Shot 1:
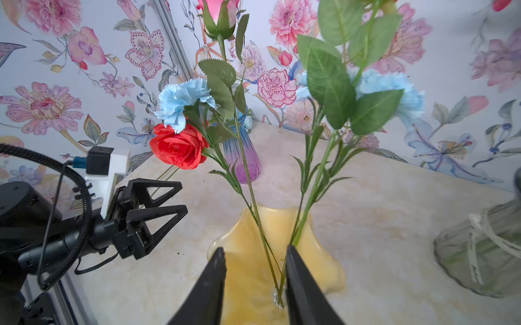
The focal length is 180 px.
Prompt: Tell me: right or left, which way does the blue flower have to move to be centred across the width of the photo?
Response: right

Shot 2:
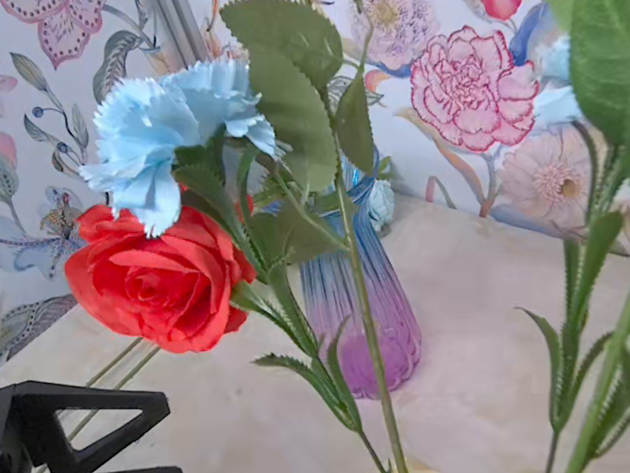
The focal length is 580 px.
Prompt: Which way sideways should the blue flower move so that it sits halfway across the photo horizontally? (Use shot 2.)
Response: right

